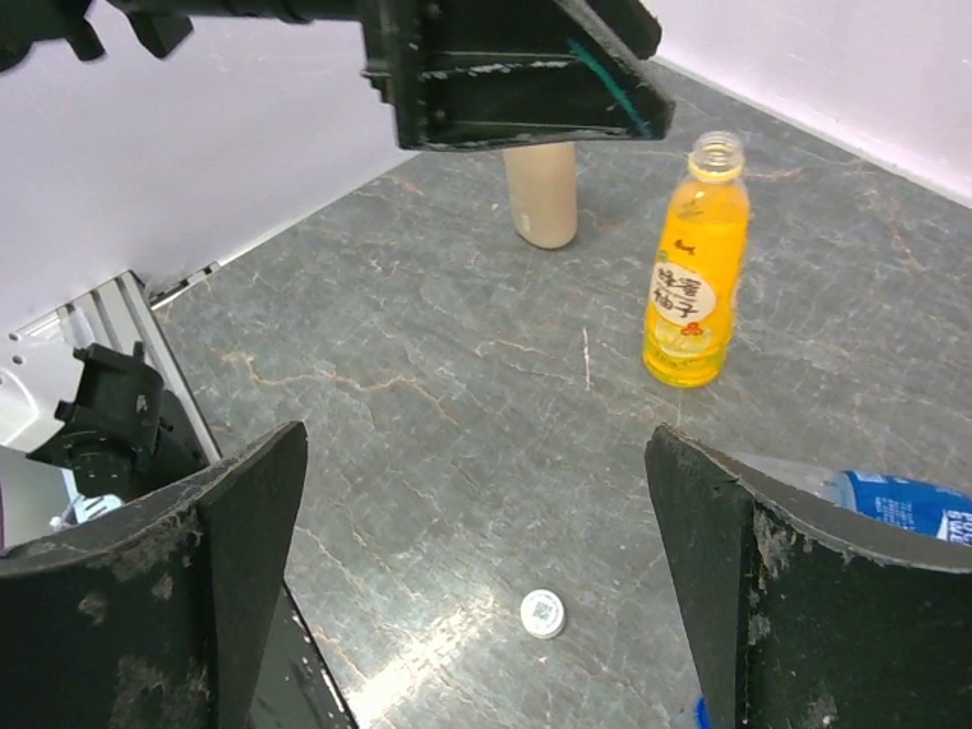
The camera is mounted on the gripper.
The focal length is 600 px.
The white cap at <541, 611> vs the yellow juice bottle at <690, 318>: smaller in real life is the white cap.
In image terms, the vertical direction the white cap at <541, 611> must move to reach the beige pump-top soap bottle at <541, 170> is up.
Horizontal move in the image needed to bring the white cap at <541, 611> to the yellow juice bottle at <690, 318>: right.
In this photo, the way the beige pump-top soap bottle at <541, 170> must go, left or right, to reach the yellow juice bottle at <690, 318> is right.
the on-screen vertical direction for getting the white cap at <541, 611> to the yellow juice bottle at <690, 318> is up
